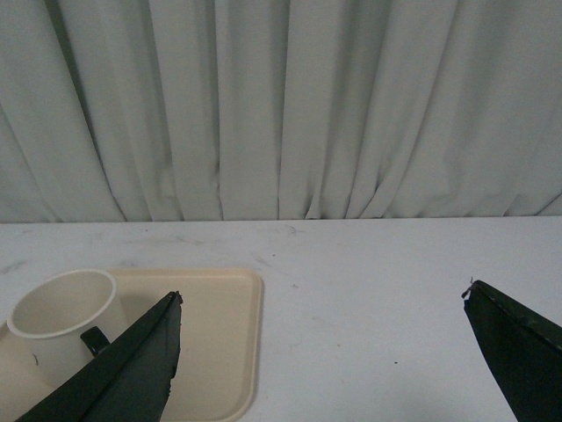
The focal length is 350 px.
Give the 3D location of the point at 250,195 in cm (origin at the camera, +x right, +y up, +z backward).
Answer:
(-5.3, 3.4, -60.4)

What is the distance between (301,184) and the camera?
586 mm

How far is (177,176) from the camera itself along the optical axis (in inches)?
22.43

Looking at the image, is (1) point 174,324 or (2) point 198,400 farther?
(2) point 198,400

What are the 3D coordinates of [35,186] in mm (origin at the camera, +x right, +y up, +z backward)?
(-418, 48, -589)

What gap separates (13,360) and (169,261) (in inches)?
8.66

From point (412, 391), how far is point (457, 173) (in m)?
0.374

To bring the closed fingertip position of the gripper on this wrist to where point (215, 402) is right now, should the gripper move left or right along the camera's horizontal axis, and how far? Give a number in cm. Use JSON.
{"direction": "left", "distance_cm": 7.3}

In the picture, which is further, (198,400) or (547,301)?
(547,301)

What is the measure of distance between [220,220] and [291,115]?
0.805 feet

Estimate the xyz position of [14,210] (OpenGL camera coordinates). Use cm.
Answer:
(-48.4, 0.9, -62.7)

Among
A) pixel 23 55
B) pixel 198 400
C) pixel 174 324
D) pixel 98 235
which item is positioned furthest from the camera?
pixel 98 235

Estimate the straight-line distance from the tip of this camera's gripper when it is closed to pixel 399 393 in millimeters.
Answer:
320

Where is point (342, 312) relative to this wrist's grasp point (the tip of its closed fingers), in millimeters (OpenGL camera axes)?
(70, -103, -349)

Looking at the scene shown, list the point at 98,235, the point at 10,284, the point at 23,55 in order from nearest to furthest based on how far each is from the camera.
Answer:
the point at 23,55, the point at 10,284, the point at 98,235

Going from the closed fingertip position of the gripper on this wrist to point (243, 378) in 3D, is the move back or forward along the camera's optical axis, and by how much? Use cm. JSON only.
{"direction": "forward", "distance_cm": 26.4}

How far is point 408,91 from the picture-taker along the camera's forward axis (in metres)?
0.486

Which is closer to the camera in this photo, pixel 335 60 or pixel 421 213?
pixel 335 60

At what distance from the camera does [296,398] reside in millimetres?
348

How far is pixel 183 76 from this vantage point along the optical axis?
18.54 inches

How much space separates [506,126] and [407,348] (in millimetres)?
372

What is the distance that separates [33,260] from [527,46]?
0.783m

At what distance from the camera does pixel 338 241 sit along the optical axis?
59.0 centimetres

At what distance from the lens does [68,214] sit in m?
0.626

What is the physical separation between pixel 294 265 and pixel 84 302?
28.2 cm

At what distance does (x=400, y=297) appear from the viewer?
473mm

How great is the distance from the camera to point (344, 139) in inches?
21.43
